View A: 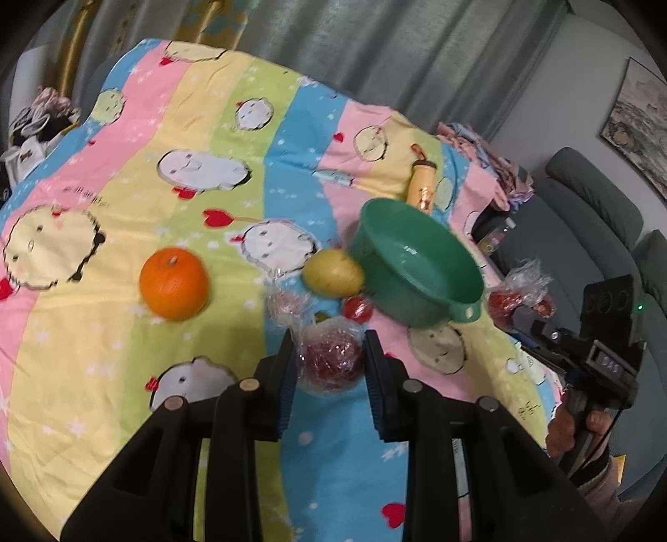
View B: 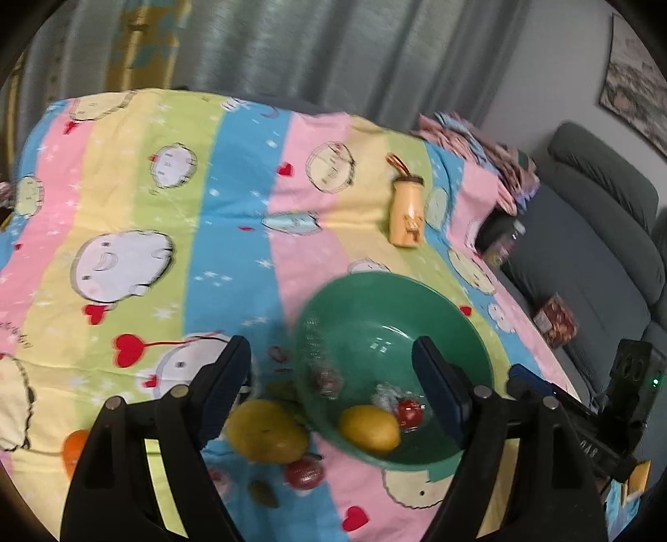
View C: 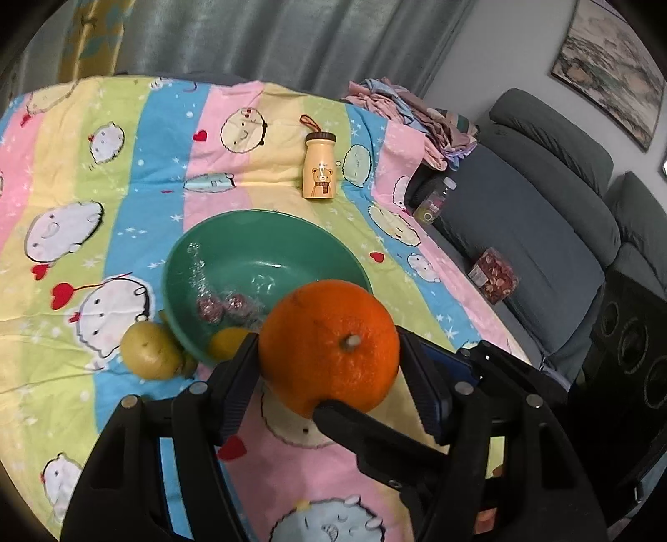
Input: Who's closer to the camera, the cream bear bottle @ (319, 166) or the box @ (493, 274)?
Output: The cream bear bottle
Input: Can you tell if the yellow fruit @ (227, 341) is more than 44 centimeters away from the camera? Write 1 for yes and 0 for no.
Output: 0
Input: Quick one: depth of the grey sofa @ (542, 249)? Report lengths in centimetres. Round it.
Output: 55 centimeters
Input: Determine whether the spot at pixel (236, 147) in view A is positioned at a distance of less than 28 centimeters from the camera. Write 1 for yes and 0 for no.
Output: 0
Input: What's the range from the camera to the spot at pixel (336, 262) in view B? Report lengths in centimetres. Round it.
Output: 40 centimeters
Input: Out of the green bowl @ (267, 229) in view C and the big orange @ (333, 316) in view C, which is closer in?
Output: The big orange
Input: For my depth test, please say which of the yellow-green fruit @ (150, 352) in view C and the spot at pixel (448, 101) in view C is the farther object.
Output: The spot at pixel (448, 101) in view C
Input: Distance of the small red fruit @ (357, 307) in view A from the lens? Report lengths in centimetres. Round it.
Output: 26 centimeters
